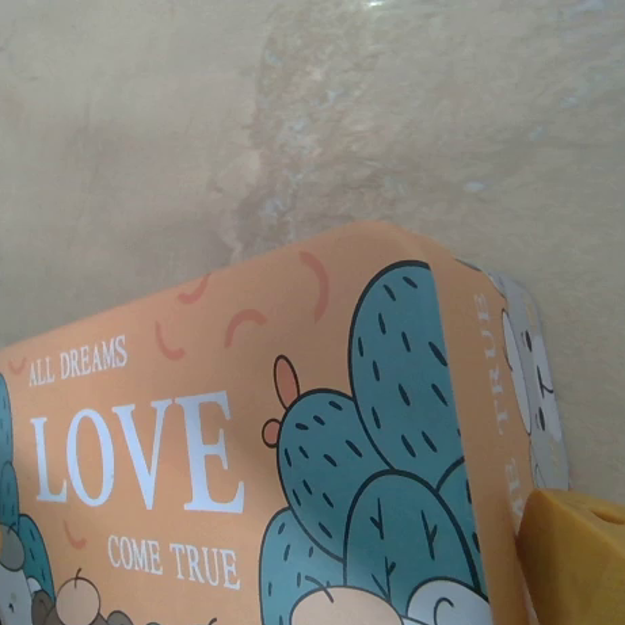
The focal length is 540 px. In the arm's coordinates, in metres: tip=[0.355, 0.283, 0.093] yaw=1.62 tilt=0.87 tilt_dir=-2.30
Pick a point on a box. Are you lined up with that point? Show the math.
Box: at (289, 450)
Spot straight below the gripper: (277, 508)
Gap right in the image ≈ 0.003 m
Gap up in the image ≈ 0.011 m
Image right, in the arm's axes = (cos(yaw), sin(yaw)) = (cos(1.62), sin(1.62)) = (-0.049, 0.999)
Image up, in the arm's axes = (-sin(yaw), cos(yaw)) = (-0.999, -0.049)
Move = gap right · image right + gap up · image up = 0.003 · (-0.049, 0.999) + 0.011 · (-0.999, -0.049) = (-0.011, 0.002) m
Goal = tip + move = (0.355, 0.283) + (-0.011, 0.002) = (0.344, 0.285) m
Length of the move = √((-0.011)² + 0.002²) = 0.011 m
Lined up (within 0.02 m)? 0.011 < 0.02, so yes
